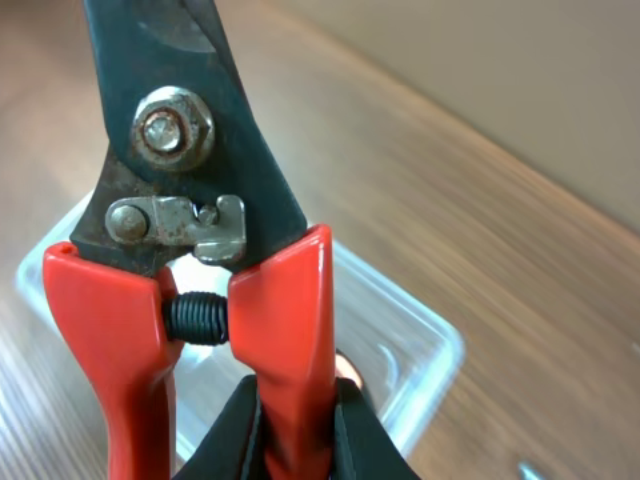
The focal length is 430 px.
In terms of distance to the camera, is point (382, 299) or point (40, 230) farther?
point (40, 230)

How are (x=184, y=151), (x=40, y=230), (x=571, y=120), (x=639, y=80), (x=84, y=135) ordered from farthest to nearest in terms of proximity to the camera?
(x=84, y=135) > (x=40, y=230) > (x=571, y=120) > (x=639, y=80) > (x=184, y=151)

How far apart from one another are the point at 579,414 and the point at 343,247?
0.26 meters

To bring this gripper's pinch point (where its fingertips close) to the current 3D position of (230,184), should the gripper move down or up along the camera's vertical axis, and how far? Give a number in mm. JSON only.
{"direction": "up", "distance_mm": 44}

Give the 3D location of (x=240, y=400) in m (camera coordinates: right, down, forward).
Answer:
(-0.014, 0.029, 0.078)

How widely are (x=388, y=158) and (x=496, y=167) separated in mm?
119

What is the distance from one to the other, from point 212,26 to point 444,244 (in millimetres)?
414

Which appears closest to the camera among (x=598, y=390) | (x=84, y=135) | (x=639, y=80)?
(x=639, y=80)

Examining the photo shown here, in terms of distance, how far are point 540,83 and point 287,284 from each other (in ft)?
1.43

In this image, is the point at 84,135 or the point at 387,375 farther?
the point at 84,135

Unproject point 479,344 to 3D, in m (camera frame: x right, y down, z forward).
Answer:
(0.147, 0.097, 0.408)

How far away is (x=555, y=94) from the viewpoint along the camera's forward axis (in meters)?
0.41

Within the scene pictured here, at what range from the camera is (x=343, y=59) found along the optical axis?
22.42 inches

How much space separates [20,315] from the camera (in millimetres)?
426

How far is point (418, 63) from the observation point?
0.51 meters

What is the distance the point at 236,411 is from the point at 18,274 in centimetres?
48.4

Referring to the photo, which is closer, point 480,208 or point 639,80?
point 639,80

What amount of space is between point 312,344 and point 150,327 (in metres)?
0.03

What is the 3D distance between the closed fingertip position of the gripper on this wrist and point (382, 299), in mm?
340

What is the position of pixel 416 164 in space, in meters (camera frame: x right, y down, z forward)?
(0.109, -0.085, 0.495)

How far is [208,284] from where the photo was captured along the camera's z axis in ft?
1.29

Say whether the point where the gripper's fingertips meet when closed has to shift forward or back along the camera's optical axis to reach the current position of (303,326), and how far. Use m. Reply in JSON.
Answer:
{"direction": "back", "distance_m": 0.020}

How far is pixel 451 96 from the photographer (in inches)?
19.95

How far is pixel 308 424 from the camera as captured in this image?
79 mm

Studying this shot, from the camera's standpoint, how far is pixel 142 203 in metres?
0.07

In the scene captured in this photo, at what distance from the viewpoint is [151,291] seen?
75mm

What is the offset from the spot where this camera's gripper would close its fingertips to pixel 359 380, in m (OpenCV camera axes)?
(0.040, 0.093, 0.301)
